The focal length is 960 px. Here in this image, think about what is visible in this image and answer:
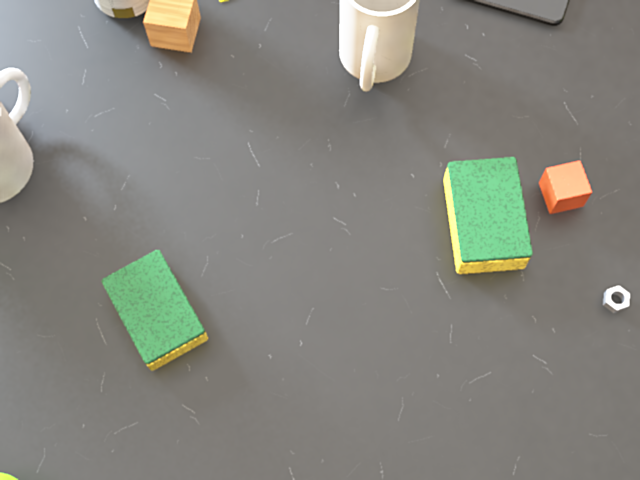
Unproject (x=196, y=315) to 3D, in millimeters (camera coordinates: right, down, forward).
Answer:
(-104, 63, 810)

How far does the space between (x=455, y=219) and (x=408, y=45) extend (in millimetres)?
173

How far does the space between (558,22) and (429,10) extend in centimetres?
12.5

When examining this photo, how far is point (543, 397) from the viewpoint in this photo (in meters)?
0.810

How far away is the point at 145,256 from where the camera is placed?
0.829 m

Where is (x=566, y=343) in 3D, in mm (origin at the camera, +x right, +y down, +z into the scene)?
(211, 89, 826)

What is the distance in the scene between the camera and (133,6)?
92.8 cm

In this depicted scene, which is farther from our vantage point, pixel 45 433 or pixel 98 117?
pixel 98 117

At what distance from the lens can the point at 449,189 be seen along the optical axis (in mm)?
853

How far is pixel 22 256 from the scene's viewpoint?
859mm

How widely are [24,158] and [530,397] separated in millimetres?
492

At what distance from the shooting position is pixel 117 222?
2.856ft

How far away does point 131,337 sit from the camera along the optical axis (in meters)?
0.804

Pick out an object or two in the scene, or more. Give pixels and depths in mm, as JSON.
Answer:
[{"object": "sponge", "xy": [487, 215], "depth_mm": 832}, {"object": "nut", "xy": [621, 294], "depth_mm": 835}]

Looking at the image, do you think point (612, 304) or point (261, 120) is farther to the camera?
point (261, 120)

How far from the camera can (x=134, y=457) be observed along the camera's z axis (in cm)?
79.5

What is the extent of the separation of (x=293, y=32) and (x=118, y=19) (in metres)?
0.173
